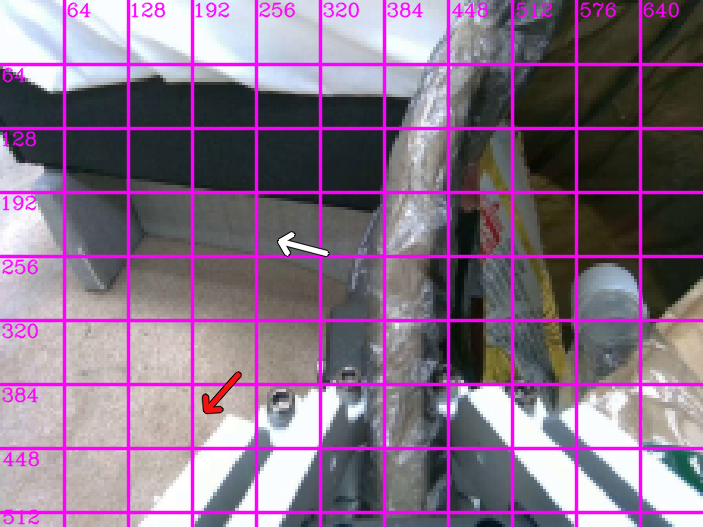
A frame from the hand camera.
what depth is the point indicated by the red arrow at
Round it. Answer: 48 centimetres
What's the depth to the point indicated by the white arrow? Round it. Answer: 60 centimetres
